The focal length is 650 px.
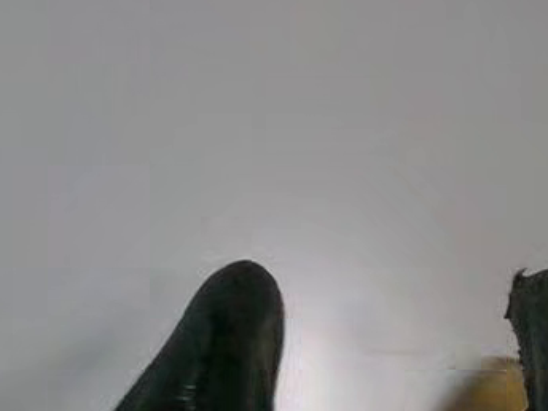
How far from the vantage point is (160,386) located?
6.9cm

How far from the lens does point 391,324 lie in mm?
215

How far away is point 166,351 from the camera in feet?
0.250

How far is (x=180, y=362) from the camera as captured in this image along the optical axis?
72mm

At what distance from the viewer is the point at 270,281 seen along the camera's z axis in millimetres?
95

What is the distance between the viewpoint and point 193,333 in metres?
0.077

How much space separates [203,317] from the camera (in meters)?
0.080

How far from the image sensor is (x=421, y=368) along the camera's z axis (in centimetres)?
20.0
